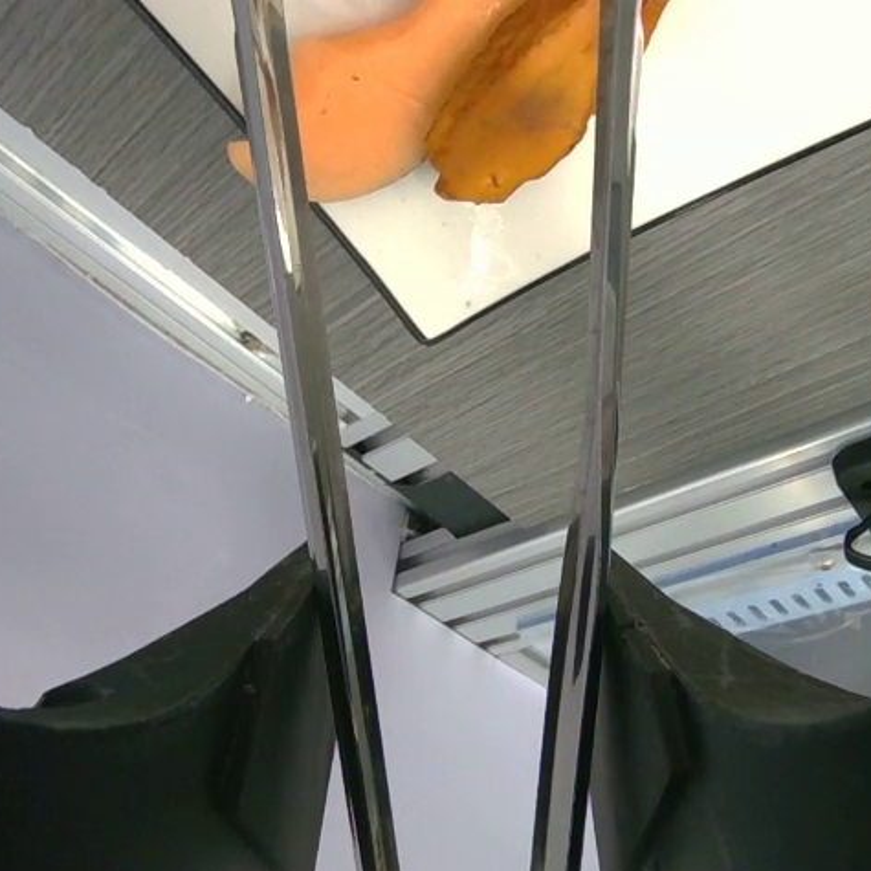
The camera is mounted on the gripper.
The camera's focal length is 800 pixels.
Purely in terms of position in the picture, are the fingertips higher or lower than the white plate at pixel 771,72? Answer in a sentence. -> The fingertips are lower in the picture.
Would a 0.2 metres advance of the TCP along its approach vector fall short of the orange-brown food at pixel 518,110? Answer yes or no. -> No.
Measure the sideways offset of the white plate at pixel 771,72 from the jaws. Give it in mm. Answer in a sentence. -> The sideways correction needed to align the end effector with the white plate at pixel 771,72 is 71 millimetres right.
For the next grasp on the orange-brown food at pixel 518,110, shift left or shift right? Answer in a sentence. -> To line up with the orange-brown food at pixel 518,110, the gripper must shift right.
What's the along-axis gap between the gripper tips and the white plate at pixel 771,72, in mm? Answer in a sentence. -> The fingertips would draw even with the white plate at pixel 771,72 after a forward move of 98 millimetres.
